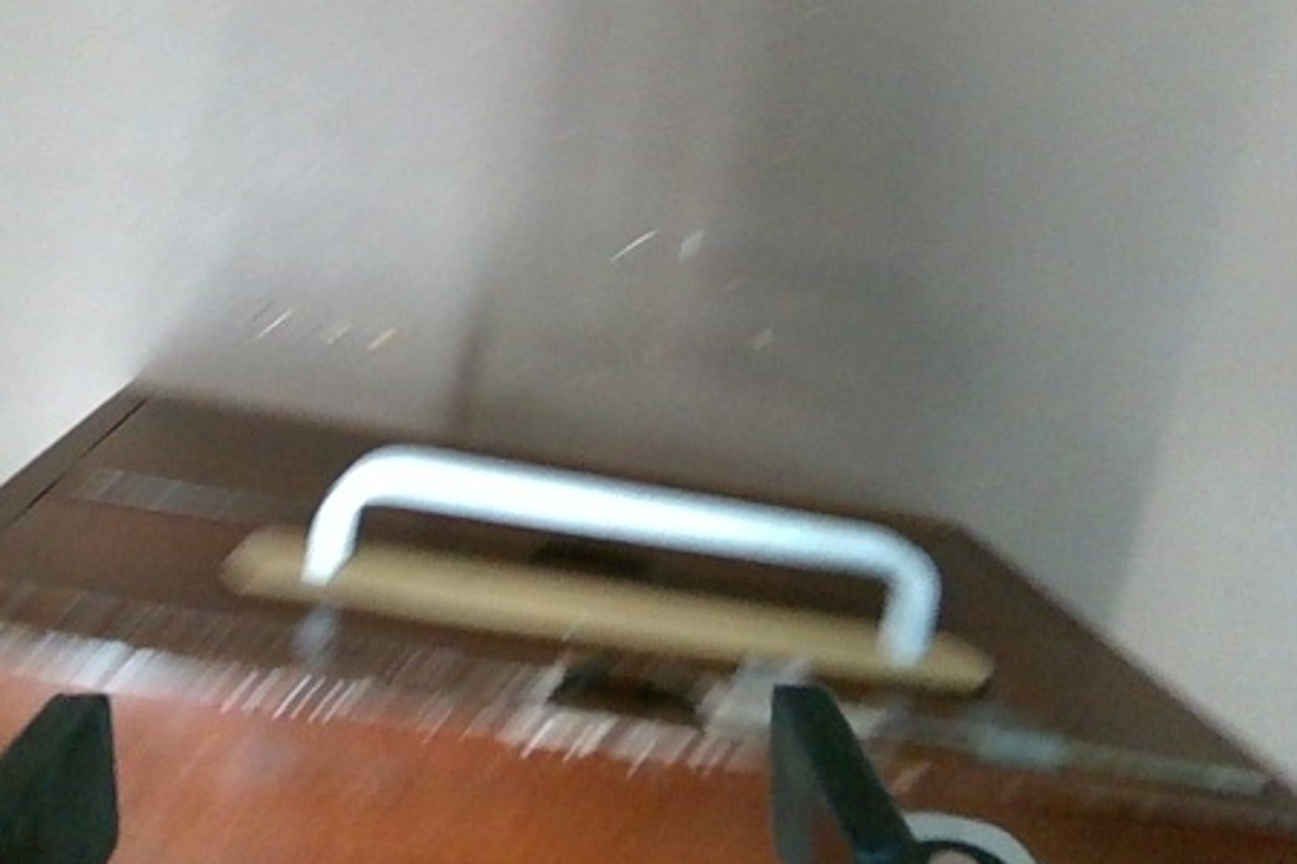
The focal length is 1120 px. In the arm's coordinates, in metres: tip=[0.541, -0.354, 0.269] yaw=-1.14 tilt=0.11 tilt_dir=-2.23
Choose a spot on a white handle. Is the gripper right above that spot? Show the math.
White handle: at (405, 478)
Where the gripper would land: (449, 468)
Offset right in the image ≈ -0.012 m
Offset up in the image ≈ -0.002 m
Image right, in the arm's axes = (cos(yaw), sin(yaw)) = (cos(-1.14), sin(-1.14)) = (0.418, -0.909)
Image up, in the arm's axes = (-sin(yaw), cos(yaw)) = (0.909, 0.418)
Move = offset right × image right + offset up × image up = -0.012 × (0.418, -0.909) + (-0.002) × (0.909, 0.418) = (-0.007, 0.010) m
New position = tip + move = (0.541, -0.354) + (-0.007, 0.010) = (0.534, -0.344) m
Length of the move = √((-0.007)² + 0.010²) = 0.012 m
Lined up (within 0.02 m)? 0.012 < 0.02, so yes
